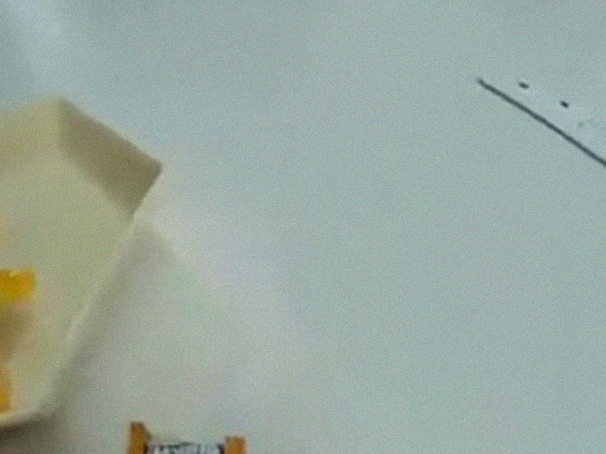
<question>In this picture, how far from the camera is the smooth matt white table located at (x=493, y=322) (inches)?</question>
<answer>7.1</answer>
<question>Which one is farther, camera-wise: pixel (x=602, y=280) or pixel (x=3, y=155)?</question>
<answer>pixel (x=3, y=155)</answer>
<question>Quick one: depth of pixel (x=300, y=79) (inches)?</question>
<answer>12.7</answer>
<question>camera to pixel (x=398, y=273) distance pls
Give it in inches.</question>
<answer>7.8</answer>
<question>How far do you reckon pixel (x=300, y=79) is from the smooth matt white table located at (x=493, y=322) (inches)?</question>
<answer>8.6</answer>
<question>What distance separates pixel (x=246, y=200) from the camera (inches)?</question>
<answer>9.1</answer>
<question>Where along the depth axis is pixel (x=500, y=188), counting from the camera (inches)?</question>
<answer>9.5</answer>
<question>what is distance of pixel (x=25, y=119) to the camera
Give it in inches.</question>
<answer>9.6</answer>
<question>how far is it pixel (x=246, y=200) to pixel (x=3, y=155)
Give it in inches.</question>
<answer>6.3</answer>
